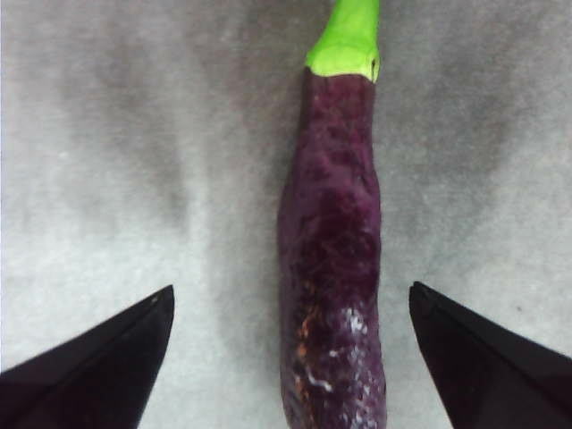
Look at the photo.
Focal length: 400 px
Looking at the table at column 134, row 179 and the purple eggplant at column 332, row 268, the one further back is the table.
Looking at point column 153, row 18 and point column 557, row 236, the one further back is point column 557, row 236.
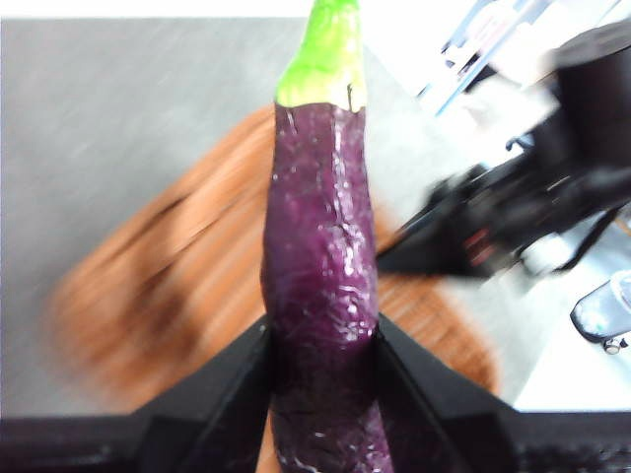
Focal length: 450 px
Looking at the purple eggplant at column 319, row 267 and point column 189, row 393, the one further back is the purple eggplant at column 319, row 267.
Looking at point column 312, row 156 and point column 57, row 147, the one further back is point column 57, row 147.
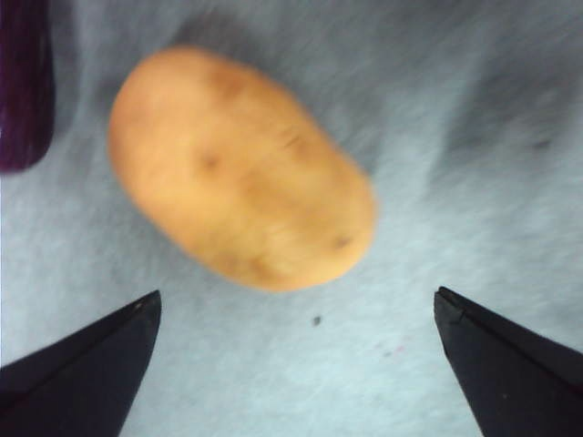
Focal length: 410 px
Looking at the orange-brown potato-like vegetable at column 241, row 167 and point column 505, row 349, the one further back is the orange-brown potato-like vegetable at column 241, row 167.
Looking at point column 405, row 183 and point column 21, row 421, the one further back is point column 405, row 183.
